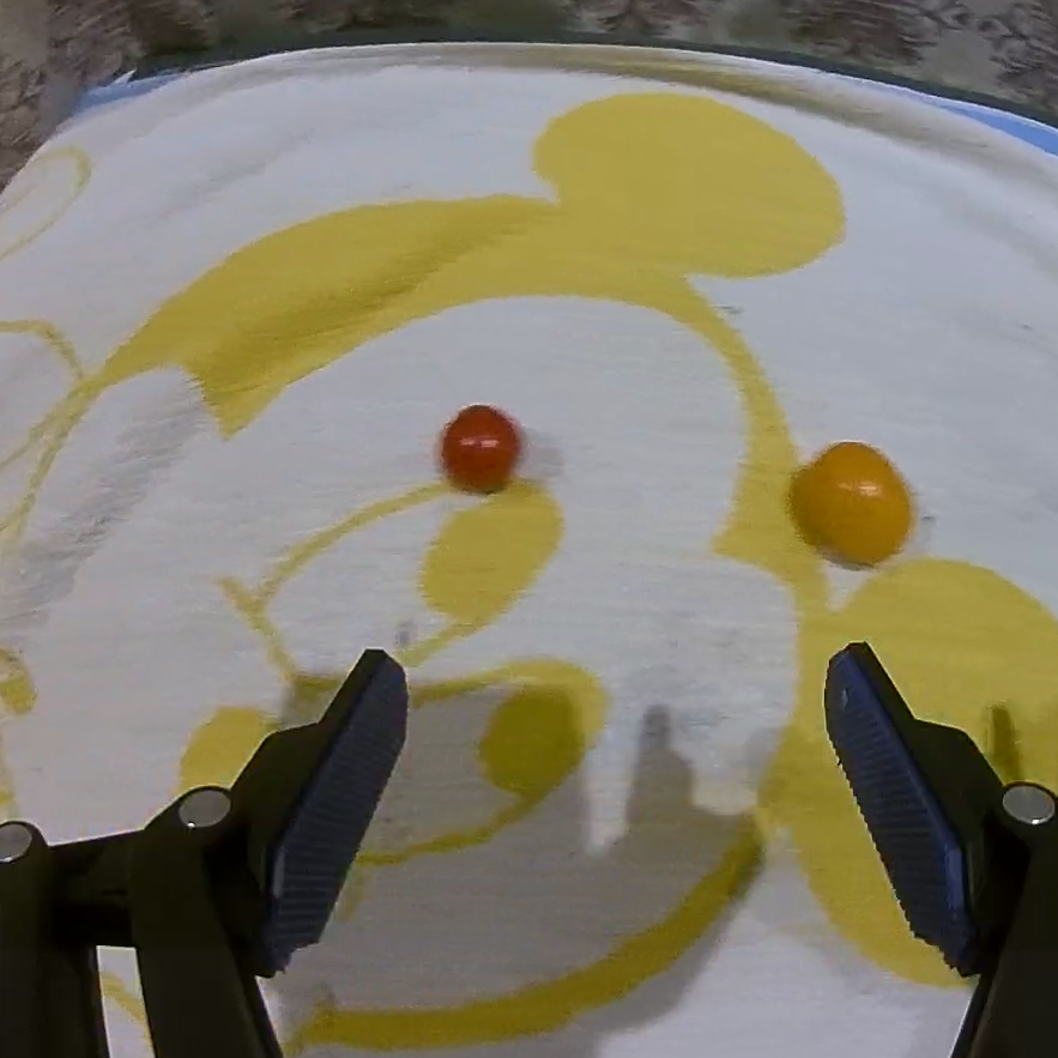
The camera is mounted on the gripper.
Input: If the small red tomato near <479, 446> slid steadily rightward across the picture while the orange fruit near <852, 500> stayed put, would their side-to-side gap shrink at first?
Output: yes
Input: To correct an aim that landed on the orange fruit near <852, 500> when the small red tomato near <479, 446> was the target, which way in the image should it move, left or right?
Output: left
